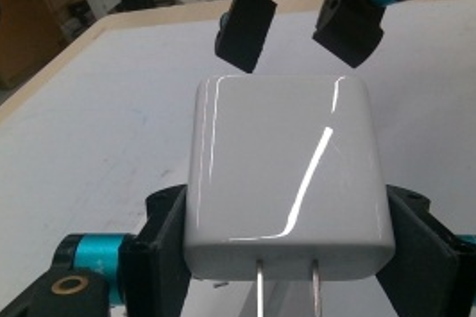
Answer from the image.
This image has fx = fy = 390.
In this image, the depth of the white plug-in charger is roughly 89 mm.
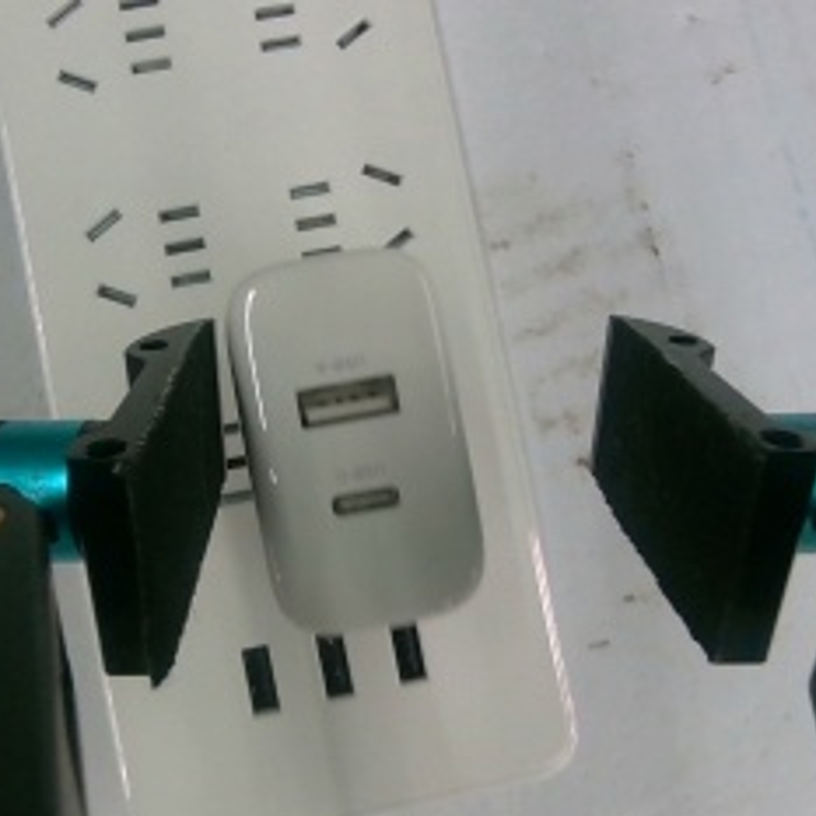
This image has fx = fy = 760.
In this image, the depth of the white power strip is roughly 145 mm.
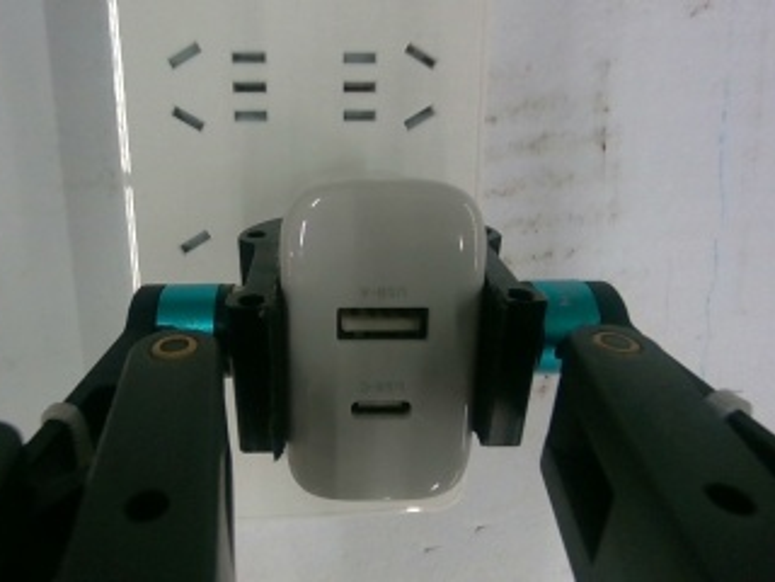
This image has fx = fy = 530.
In this image, the depth of the white charger is roughly 85 mm.
